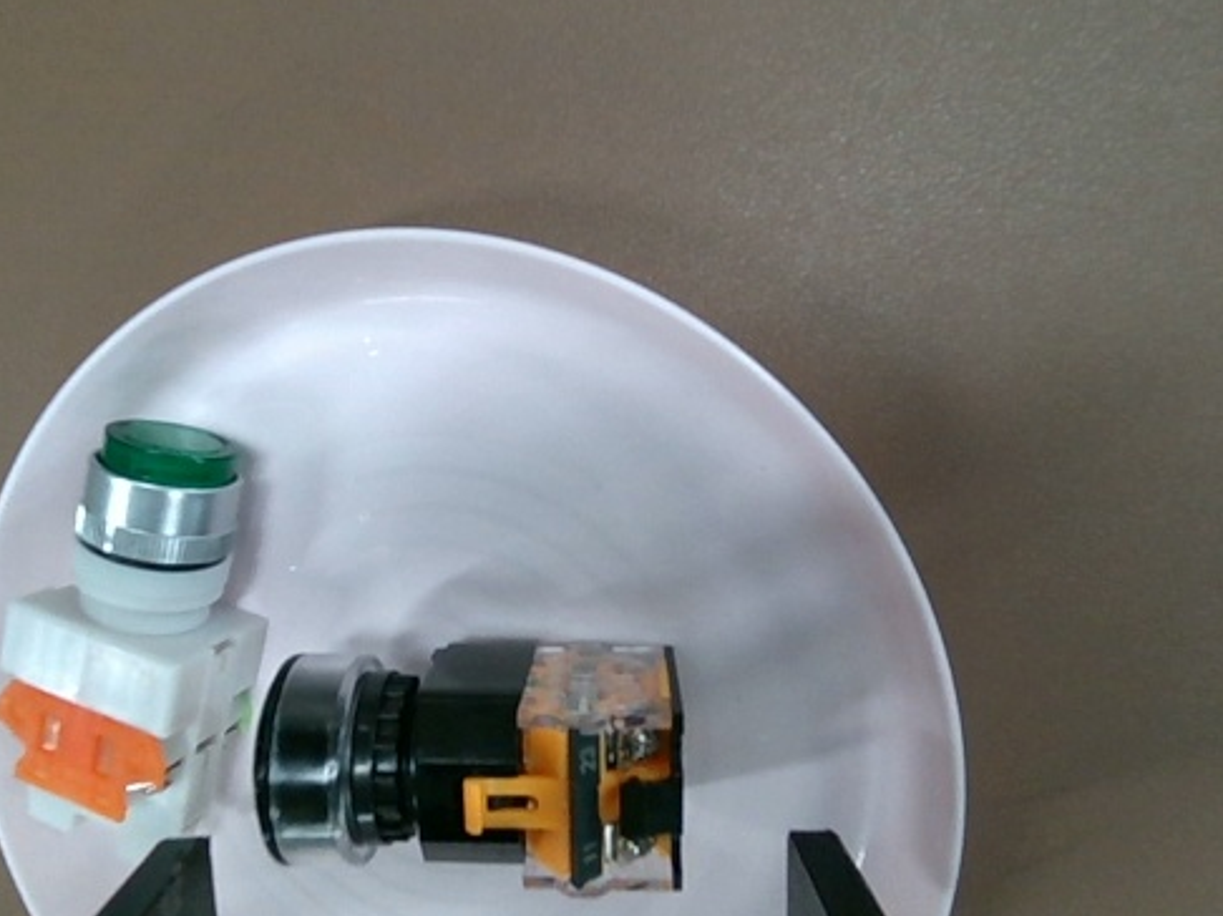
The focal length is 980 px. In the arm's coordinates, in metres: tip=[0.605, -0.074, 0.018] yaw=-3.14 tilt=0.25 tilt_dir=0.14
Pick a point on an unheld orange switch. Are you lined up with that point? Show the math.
Unheld orange switch: at (471, 763)
Spot straight below the gripper: (500, 851)
Offset right in the image ≈ 0.000 m
Offset up in the image ≈ 0.020 m
Image right, in the arm's axes = (cos(yaw), sin(yaw)) = (cos(-3.14), sin(-3.14)) = (-1.000, -0.002)
Image up, in the arm's axes = (-sin(yaw), cos(yaw)) = (0.002, -1.000)
Move = offset right × image right + offset up × image up = 0.000 × (-1.000, -0.002) + 0.020 × (0.002, -1.000) = (0.000, -0.020) m
New position = tip + move = (0.605, -0.074) + (0.000, -0.020) = (0.605, -0.094) m
Length of the move = √(0.000² + (-0.020)²) = 0.02000 m
Lined up (within 0.02 m)? 0.02000 ≥ 0.02, so no
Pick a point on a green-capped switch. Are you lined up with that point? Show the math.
Green-capped switch: at (134, 622)
Spot straight below the gripper: (500, 851)
Offset right in the image ≈ -0.067 m
Offset up in the image ≈ 0.036 m
Image right, in the arm's axes = (cos(yaw), sin(yaw)) = (cos(-3.14), sin(-3.14)) = (-1.000, -0.002)
Image up, in the arm's axes = (-sin(yaw), cos(yaw)) = (0.002, -1.000)
Move = offset right × image right + offset up × image up = -0.067 × (-1.000, -0.002) + 0.036 × (0.002, -1.000) = (0.067, -0.036) m
New position = tip + move = (0.605, -0.074) + (0.067, -0.036) = (0.672, -0.110) m
Length of the move = √(0.067² + (-0.036)²) = 0.076 m
Lined up (within 0.02 m)? 0.076 ≥ 0.02, so no
